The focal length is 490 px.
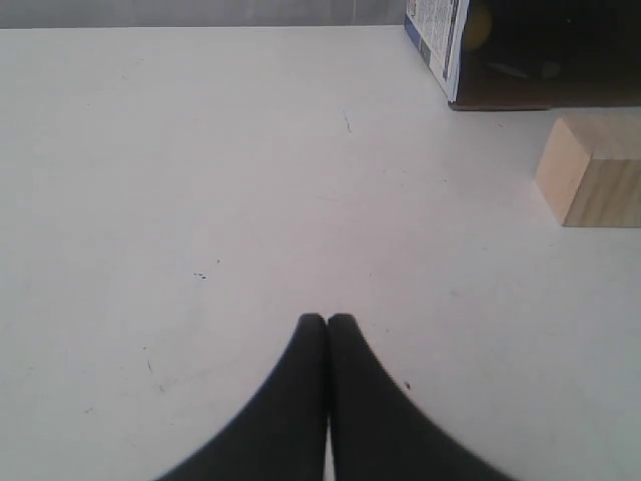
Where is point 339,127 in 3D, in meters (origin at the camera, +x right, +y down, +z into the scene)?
(0.021, -0.093, 0.508)

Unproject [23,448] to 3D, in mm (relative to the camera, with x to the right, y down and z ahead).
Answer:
(-145, 113, 244)

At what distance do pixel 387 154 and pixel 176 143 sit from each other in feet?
0.666

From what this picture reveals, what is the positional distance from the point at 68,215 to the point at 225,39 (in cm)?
37.6

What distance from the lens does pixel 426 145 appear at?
1.589ft

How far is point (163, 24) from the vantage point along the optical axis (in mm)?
718

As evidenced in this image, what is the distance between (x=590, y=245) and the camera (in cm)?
38.0

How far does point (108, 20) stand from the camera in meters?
0.716

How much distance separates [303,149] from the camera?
47.6cm

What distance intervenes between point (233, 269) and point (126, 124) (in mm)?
241

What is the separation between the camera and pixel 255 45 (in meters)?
0.659

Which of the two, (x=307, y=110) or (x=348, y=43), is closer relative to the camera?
(x=307, y=110)

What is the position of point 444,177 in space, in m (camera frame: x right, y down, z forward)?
(0.113, -0.036, 0.445)

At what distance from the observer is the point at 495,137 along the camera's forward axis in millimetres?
494

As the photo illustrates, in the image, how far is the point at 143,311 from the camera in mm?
318

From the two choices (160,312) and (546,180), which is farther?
(546,180)

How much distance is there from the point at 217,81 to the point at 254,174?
192mm

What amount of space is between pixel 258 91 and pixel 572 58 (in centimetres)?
39.1

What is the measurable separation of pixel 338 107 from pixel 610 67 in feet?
1.134

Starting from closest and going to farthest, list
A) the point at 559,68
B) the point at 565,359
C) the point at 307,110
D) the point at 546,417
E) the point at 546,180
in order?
the point at 546,417, the point at 565,359, the point at 546,180, the point at 307,110, the point at 559,68

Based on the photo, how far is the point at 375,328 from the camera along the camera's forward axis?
1.021 ft

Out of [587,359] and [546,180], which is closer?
[587,359]

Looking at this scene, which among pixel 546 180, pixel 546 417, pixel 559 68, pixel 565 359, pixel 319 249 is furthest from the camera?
pixel 559 68
